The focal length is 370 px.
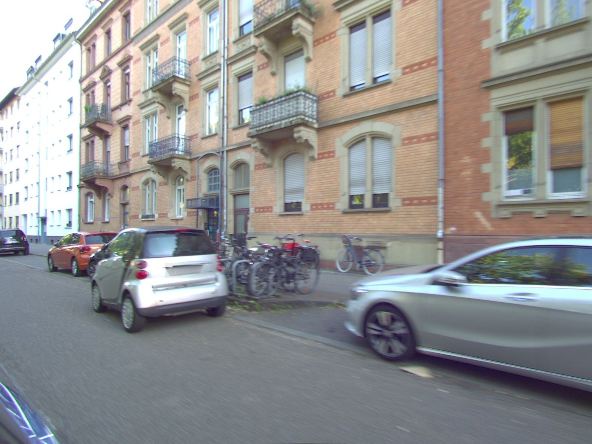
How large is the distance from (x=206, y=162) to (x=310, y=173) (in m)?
6.50

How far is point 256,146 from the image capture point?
43.9 feet

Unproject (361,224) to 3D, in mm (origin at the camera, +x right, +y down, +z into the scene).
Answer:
(1983, 57, 11088)

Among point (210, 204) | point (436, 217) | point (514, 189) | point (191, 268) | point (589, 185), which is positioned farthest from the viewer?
point (210, 204)

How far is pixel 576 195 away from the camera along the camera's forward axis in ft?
25.0

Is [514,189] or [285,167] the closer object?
[514,189]

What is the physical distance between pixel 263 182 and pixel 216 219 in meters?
4.46

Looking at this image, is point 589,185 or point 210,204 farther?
point 210,204

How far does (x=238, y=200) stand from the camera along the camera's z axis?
623 inches

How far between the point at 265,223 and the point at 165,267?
28.3ft

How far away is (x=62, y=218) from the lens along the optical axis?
31577 millimetres

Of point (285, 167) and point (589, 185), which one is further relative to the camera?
point (285, 167)

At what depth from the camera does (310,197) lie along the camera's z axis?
1251 centimetres

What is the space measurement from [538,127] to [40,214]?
41515mm

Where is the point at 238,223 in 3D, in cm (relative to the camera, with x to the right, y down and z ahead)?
(-245, 6, 1573)

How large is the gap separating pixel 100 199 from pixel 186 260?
77.5ft

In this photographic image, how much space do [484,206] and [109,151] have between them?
24593 mm

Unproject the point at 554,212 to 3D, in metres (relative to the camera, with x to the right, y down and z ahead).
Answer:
(5.52, -0.19, 7.70)

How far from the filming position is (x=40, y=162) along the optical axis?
36.9 metres

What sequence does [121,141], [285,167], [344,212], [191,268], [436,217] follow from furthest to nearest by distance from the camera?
[121,141] > [285,167] > [344,212] > [436,217] > [191,268]

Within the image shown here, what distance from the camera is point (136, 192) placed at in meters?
22.1

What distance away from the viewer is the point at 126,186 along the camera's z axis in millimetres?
23141

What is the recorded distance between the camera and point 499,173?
8481mm
